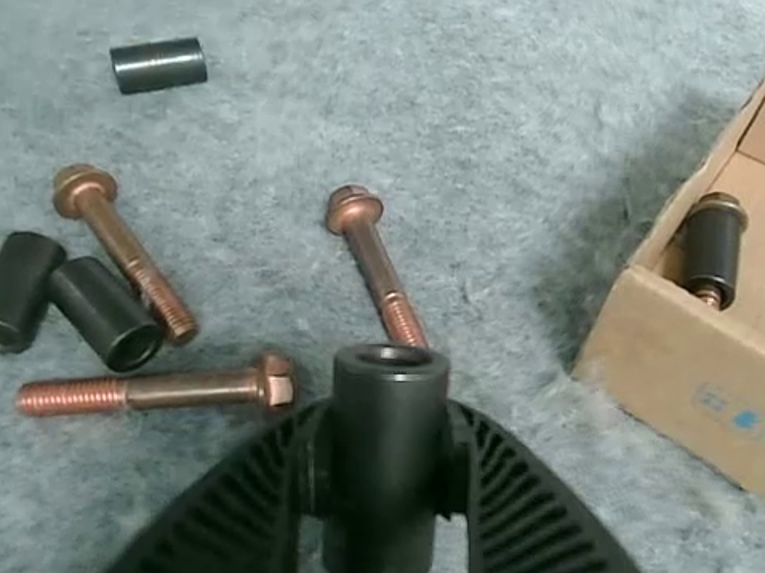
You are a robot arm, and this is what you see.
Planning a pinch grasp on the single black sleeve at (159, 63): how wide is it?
The single black sleeve at (159, 63): about 1.7 cm.
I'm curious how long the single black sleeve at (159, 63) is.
About 3.4 cm.
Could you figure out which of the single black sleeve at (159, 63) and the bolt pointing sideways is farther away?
That's the single black sleeve.
